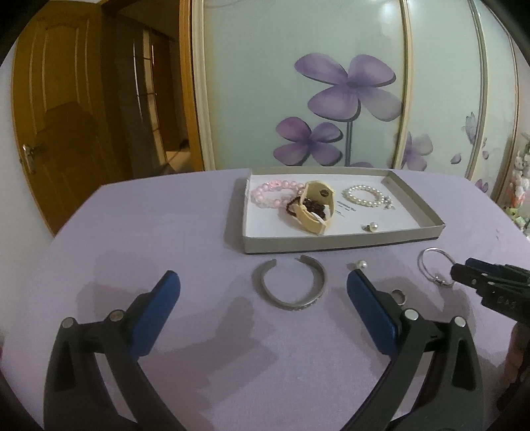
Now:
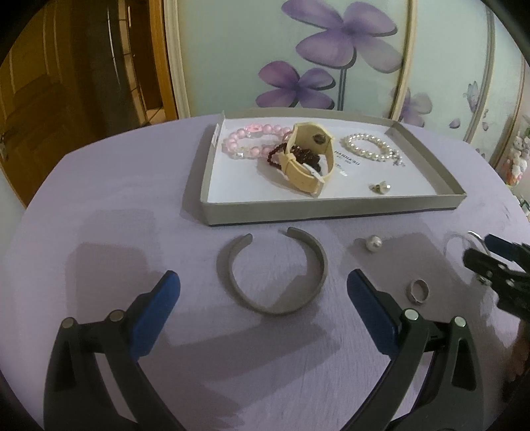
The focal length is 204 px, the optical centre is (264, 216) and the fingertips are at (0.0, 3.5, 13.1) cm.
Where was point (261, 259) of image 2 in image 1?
[282, 277]
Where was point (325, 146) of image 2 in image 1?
[329, 198]
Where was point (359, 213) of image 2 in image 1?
[353, 246]
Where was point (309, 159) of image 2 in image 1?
[316, 209]
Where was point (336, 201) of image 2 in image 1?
[335, 237]
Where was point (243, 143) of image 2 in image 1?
[267, 195]
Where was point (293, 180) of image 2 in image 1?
[305, 224]
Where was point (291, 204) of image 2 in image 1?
[303, 239]
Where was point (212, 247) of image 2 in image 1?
[247, 268]
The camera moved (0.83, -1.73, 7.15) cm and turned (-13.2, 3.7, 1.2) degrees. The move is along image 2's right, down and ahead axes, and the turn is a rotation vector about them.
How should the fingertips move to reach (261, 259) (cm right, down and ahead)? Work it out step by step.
Same point in image 1: (282, 277)
Lens distortion: small
With the camera's turn undone = (282, 277) rotated by (13.2, -3.7, -1.2) degrees = (269, 228)
Parallax in y = 228 - 259 = -31 px
Pixels from centre = 228 - 216 = 12 px
Depth = (focal length × move down - pixels from centre × move ahead) / parallax = (204 × (-1.73) - 12 × 7.15) / (-31) = (-352.92 - 85.8) / (-31) = -438.72 / (-31) = 14.2 cm
Right of the camera = (x - centre x) × depth / focal length = (261 - 264) × 14.2 / 204 = -0.2 cm
Down from the camera = (y - centre y) × depth / focal length = (259 - 216) × 14.2 / 204 = 3.0 cm
Offset = (right, down, depth) - fingertips = (-0.2, 3.0, 14.2) - (0.0, 3.5, 13.1) = (-0.2, -0.5, 1.1) cm
Would the fingertips close on that exact spot? maybe
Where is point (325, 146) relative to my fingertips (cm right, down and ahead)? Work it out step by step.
Same point in image 1: (329, 198)
Lens distortion: small
With the camera's turn undone = (329, 198) rotated by (13.2, -3.7, -1.2) degrees = (317, 148)
Parallax in x = 317 - 325 = -8 px, too small to triangulate
Depth by eye ≈ 20.1 cm
Right of the camera ≈ 6.5 cm
Down from the camera ≈ -7.5 cm
Offset = (right, down, depth) - fingertips = (6.5, -7.5, 20.1) - (0.0, 3.5, 13.1) = (6.5, -11.0, 7.0) cm
Would the fingertips close on that exact spot? no
